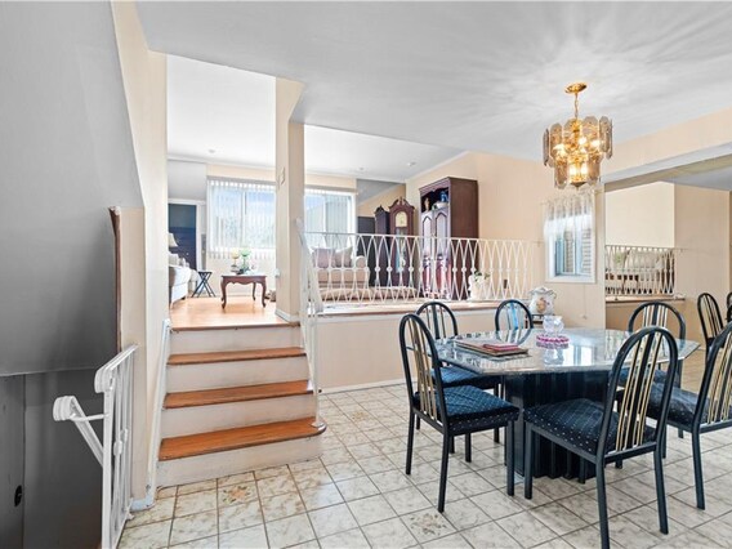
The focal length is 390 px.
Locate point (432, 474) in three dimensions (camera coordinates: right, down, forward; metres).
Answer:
(0.39, 1.17, 2.27)

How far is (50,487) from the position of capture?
9.37 feet

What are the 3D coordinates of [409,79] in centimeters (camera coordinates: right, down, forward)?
(31, -139, 277)

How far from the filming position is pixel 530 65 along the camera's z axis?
2.53 metres

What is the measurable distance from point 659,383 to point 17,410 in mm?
4332

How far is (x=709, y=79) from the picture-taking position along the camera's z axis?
2.68 meters

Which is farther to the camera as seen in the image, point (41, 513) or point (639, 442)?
point (41, 513)

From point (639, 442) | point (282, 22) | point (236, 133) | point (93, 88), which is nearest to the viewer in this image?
point (93, 88)

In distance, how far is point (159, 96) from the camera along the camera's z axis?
2.69m

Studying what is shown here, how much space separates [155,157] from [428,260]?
488 centimetres

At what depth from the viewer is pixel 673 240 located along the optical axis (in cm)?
612

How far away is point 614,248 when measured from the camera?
6150mm

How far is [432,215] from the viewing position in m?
6.79

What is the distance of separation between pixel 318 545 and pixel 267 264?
244 inches

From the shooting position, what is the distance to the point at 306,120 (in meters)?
3.49

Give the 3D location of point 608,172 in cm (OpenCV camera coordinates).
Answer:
(257, -108, 409)

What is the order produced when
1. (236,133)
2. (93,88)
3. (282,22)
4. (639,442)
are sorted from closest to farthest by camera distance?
(93,88)
(639,442)
(282,22)
(236,133)

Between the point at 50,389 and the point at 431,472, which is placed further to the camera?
the point at 50,389

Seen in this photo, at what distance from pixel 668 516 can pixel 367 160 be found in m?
6.26

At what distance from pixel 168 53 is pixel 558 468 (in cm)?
342

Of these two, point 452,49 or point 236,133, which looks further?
point 236,133

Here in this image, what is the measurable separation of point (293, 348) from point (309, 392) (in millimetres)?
469

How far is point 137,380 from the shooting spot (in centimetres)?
198
